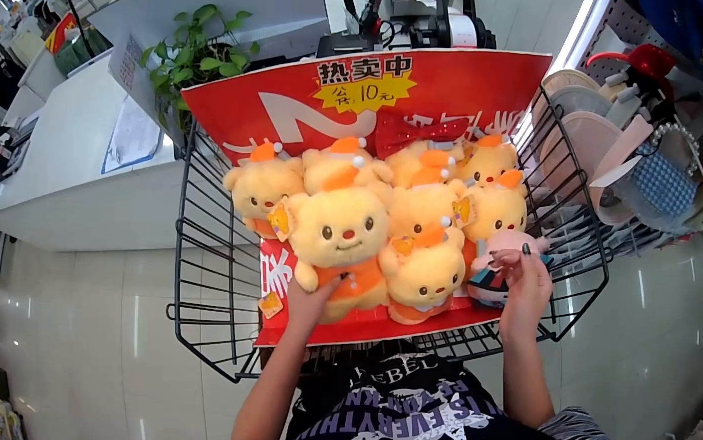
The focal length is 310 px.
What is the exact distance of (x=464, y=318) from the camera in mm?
603

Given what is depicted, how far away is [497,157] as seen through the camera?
55.5 cm

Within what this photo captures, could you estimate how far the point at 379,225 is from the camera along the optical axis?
17.10 inches

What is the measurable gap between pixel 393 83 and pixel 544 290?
13.54 inches

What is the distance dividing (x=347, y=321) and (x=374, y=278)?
0.180m

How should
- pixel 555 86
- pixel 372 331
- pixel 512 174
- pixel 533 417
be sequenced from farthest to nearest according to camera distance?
1. pixel 372 331
2. pixel 512 174
3. pixel 555 86
4. pixel 533 417

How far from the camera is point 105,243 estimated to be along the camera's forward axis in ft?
2.907

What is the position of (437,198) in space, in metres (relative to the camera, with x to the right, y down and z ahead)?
(0.150, -0.037, 0.520)

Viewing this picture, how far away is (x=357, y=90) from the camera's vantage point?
42.4cm

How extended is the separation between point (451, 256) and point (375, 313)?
234 mm

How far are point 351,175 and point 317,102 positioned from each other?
12.6 cm

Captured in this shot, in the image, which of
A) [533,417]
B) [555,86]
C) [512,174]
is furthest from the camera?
[512,174]

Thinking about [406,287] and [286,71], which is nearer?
[286,71]

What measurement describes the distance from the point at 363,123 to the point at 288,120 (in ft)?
0.510

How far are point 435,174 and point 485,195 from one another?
10.6 centimetres

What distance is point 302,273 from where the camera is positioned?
16.63 inches

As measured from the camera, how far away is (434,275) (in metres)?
0.477

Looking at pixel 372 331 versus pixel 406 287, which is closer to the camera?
pixel 406 287

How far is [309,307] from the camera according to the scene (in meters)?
0.416

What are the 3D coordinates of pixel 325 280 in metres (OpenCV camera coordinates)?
(-0.037, 0.086, 0.435)

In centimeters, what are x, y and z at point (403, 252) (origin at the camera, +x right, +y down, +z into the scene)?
(8.4, 5.3, 49.3)

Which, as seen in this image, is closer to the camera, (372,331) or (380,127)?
(380,127)

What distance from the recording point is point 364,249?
17.07 inches
